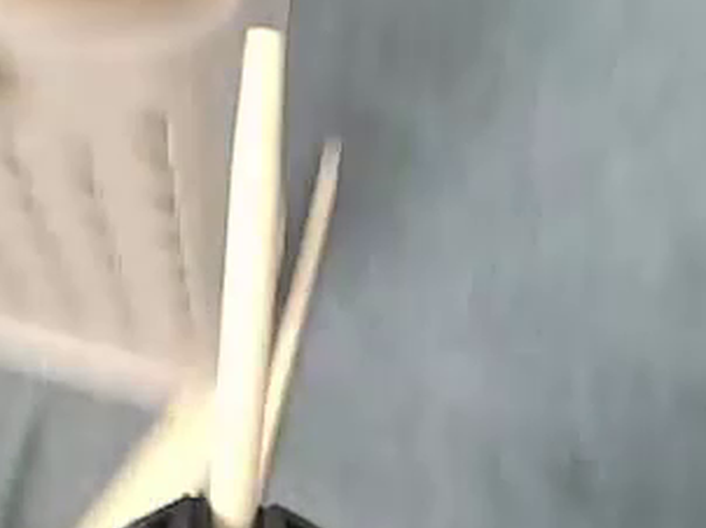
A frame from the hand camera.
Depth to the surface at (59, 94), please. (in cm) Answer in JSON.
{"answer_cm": 19.4}
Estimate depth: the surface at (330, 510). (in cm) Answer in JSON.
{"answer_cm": 29.8}
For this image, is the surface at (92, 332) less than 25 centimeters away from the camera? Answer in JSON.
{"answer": false}
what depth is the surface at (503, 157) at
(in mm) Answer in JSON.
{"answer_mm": 347}
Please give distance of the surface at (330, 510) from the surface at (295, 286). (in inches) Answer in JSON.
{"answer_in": 2.7}
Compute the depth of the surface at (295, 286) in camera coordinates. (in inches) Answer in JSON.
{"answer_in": 12.6}
